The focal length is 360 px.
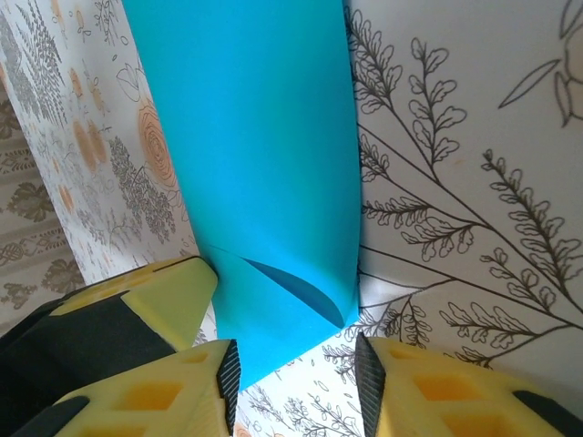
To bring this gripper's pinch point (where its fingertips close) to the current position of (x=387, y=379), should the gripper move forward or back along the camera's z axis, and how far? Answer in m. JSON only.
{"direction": "back", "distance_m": 0.025}

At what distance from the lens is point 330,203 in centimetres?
9.3

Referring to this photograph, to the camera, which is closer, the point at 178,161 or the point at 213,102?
the point at 213,102

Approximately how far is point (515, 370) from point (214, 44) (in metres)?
0.109

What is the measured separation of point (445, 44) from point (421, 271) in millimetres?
47

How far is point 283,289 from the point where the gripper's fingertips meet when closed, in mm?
34

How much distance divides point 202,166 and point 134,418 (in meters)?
0.096

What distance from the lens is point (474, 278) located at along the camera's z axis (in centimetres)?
7.1

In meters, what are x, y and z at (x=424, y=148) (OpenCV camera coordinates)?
(0.026, -0.014, 0.070)

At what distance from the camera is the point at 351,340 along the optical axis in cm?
10.8

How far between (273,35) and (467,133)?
0.050 meters

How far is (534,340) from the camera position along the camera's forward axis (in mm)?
66

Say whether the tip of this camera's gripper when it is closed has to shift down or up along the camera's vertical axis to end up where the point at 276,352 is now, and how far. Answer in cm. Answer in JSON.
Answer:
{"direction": "down", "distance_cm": 2.0}

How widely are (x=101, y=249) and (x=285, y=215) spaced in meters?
0.335

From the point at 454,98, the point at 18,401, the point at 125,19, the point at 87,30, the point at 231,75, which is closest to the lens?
the point at 454,98

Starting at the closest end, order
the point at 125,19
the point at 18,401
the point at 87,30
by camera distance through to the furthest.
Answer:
the point at 18,401 < the point at 125,19 < the point at 87,30

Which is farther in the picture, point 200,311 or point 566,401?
point 200,311

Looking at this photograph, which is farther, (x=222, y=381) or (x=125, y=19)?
(x=125, y=19)

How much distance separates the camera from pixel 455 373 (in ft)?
0.229

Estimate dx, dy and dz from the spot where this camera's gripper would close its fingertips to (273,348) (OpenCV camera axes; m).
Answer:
(-0.010, 0.018, 0.053)

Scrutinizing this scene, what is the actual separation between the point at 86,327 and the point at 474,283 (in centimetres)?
12.9

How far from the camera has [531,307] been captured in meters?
0.065

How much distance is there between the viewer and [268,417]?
18.2 cm

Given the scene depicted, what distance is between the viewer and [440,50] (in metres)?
0.061

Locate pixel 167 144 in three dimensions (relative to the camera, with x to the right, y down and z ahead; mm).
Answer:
(-56, -32, 155)

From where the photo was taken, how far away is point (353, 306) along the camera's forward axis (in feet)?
0.327

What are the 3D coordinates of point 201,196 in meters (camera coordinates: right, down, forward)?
(-0.038, -0.009, 0.147)
